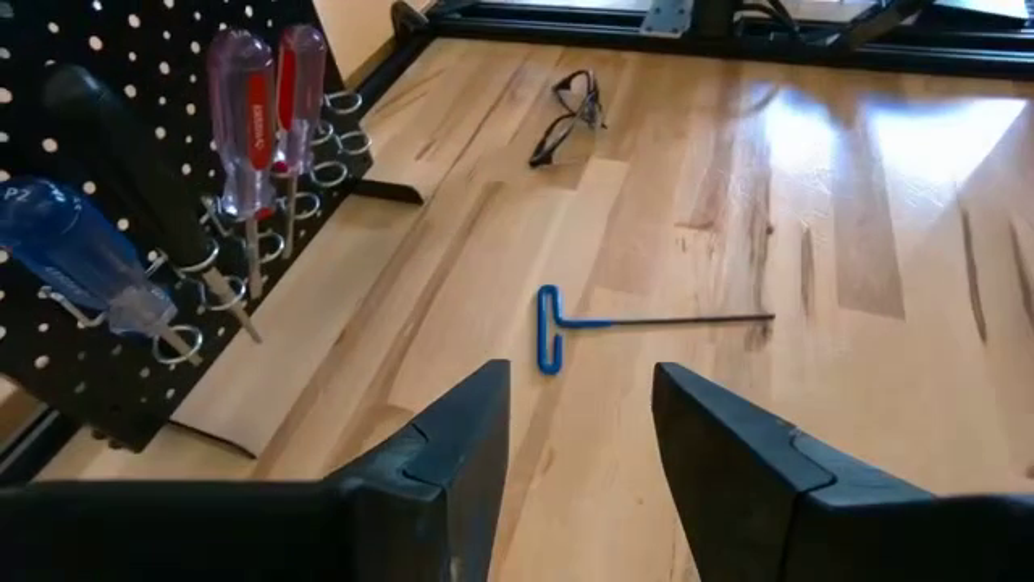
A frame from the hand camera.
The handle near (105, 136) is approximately 3 centimetres in width.
